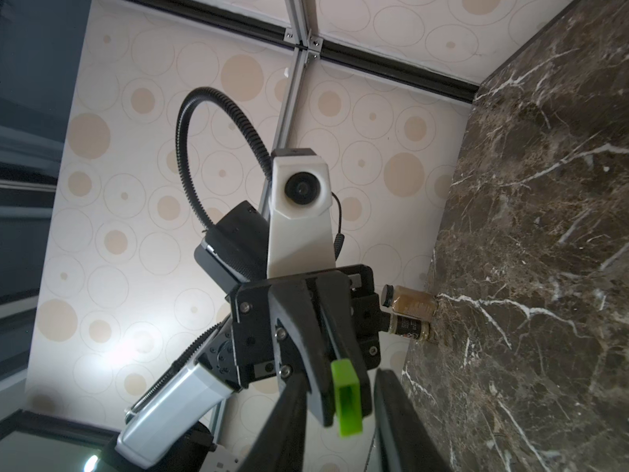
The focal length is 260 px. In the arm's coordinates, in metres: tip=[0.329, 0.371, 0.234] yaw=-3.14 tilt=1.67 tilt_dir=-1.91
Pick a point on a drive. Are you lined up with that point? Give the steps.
Drive: pixel (346, 402)
Where the gripper would land if lowered straight down: (343, 385)
Error right in the image ~ -0.005 m
Error up in the image ~ -0.001 m
Image right, in the arm's axes = (cos(yaw), sin(yaw)) = (cos(-3.14), sin(-3.14)) = (-1.000, -0.002)
Image up, in the arm's axes = (-sin(yaw), cos(yaw)) = (0.002, -1.000)
Move = error right * image right + error up * image up = -0.005 * (-1.000, -0.002) + (-0.001) * (0.002, -1.000) = (0.005, 0.001) m
Goal = tip + move = (0.329, 0.371) + (0.005, 0.001) = (0.334, 0.372) m
Distance to move = sqrt(0.005**2 + 0.001**2) = 0.005 m
Lined up (within 0.02 m)? 0.005 < 0.02, so yes
